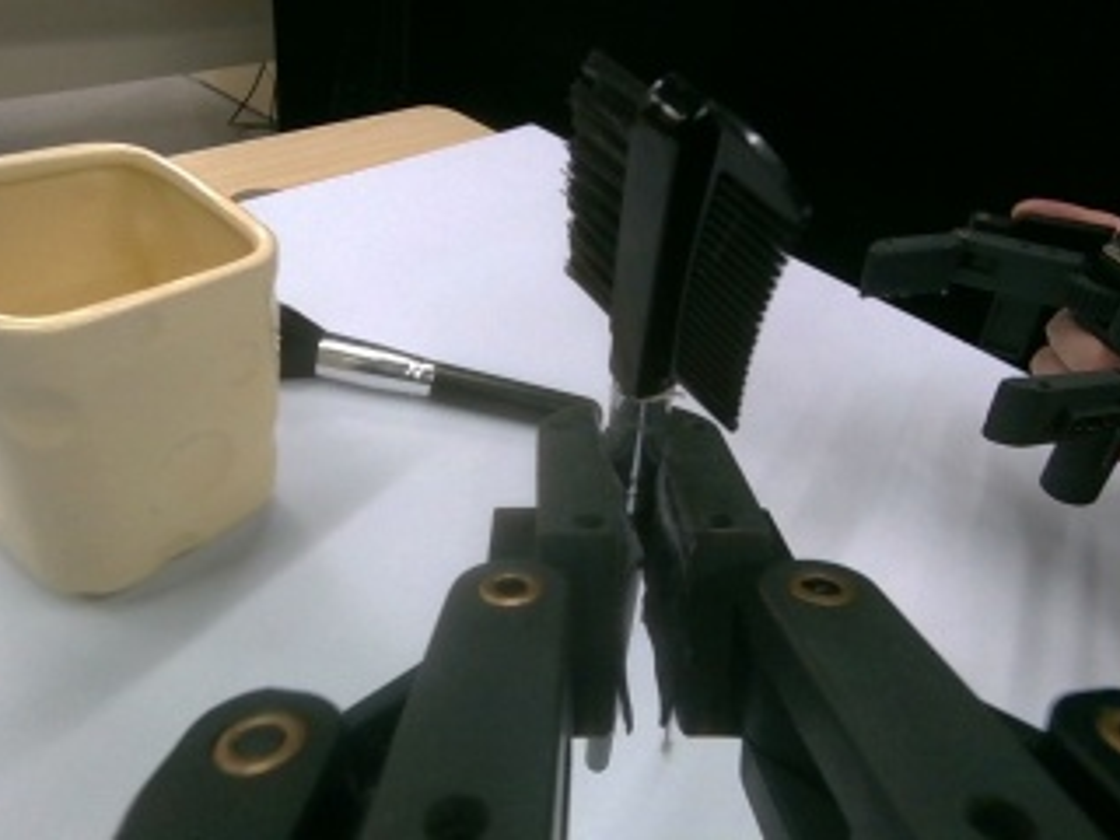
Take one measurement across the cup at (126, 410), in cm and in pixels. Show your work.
Real size ≈ 12.6 cm
Opposite edges: (31, 152), (179, 552)
Apparent size = sqrt((179 - 31)^2 + (552 - 152)^2) = 427 px
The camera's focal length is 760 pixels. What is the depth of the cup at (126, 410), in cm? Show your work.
Depth = focal length * real size / apparent size = 760 * 12.6 / 427 = 22.4 cm
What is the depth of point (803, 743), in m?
0.066
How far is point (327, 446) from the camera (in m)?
0.310
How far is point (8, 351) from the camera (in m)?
0.168
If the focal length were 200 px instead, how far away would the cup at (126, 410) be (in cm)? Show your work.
Depth = focal length * real size / apparent size = 200 * 12.6 / 427 = 5.9 cm
